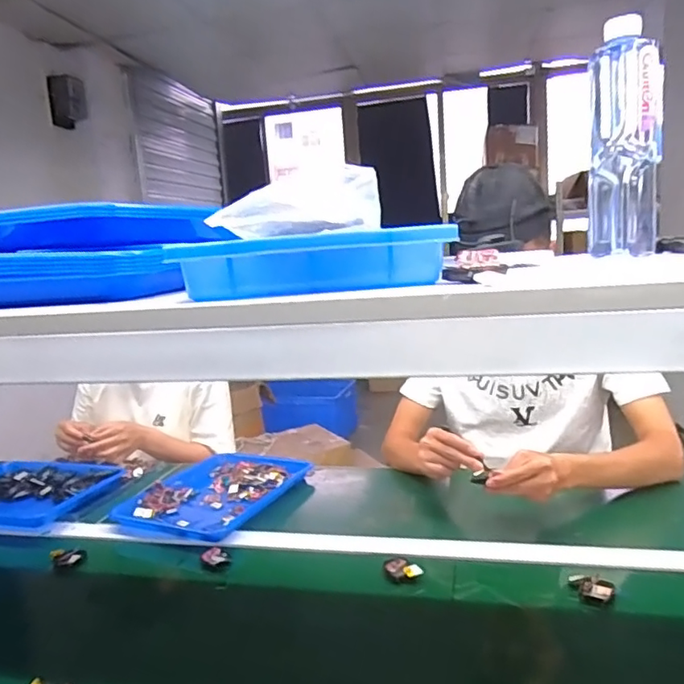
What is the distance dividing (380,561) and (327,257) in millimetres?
514

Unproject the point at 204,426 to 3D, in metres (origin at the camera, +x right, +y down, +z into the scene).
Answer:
(-0.313, 0.191, 1.299)

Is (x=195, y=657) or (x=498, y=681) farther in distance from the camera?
(x=195, y=657)

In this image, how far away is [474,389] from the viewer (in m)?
1.15

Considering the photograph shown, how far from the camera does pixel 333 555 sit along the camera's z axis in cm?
81.8

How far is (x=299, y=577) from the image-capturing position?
80.5 cm

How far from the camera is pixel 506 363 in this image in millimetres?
363

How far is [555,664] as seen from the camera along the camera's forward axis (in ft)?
3.63

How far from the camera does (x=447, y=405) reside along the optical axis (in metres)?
1.18

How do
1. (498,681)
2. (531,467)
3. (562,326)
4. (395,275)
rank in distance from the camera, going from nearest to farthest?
(562,326)
(395,275)
(531,467)
(498,681)

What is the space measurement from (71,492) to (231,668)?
58.4 centimetres

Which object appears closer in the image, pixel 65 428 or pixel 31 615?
pixel 65 428

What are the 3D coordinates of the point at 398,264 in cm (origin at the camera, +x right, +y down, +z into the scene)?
(4.2, -5.8, 42.4)

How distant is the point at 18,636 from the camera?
1548mm

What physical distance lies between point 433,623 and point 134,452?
691 mm

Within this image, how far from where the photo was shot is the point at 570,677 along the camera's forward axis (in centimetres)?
110.5

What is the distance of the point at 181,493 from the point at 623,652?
89.4cm

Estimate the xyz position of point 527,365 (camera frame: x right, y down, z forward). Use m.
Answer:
(0.117, 0.015, 0.361)

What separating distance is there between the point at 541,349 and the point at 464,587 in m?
0.66

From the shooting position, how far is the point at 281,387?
283.1cm

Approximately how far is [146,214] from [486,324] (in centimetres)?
38.1

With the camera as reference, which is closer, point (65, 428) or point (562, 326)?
point (562, 326)

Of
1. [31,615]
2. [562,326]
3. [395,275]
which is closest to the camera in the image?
[562,326]
